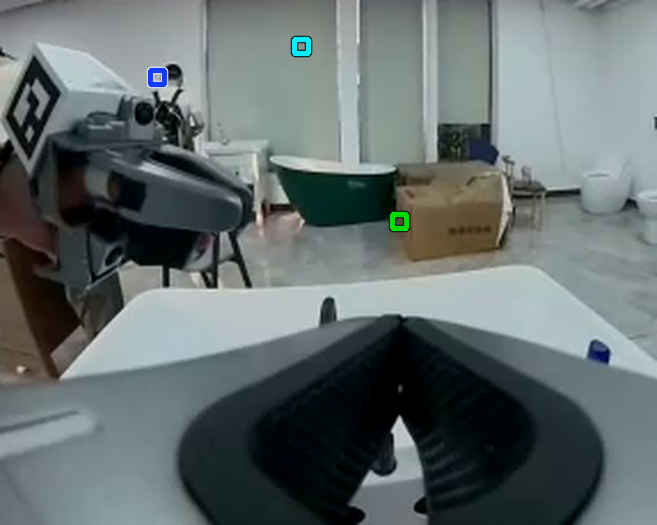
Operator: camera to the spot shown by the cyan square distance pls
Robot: 3.50 m
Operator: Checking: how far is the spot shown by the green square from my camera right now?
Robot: 3.12 m
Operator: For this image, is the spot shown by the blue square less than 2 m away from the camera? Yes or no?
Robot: no
